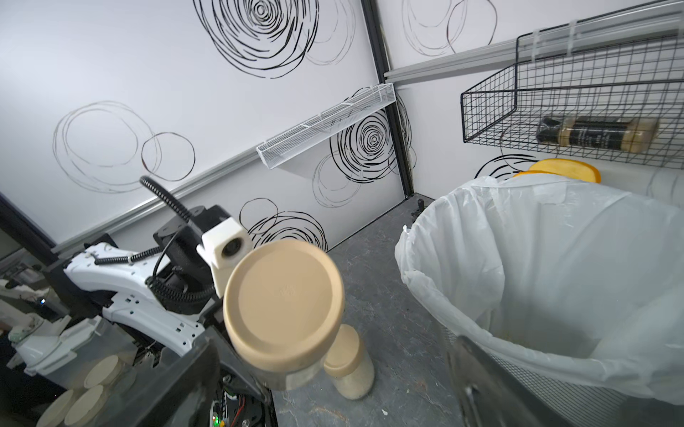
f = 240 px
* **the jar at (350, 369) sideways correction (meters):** right: 0.024
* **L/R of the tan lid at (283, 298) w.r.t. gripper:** left
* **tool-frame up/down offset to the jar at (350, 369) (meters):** down: 0.317
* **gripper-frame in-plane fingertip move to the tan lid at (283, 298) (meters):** left: 0.036 and down: 0.033
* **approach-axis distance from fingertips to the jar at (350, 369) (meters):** 0.190
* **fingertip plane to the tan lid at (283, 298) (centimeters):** 5.8
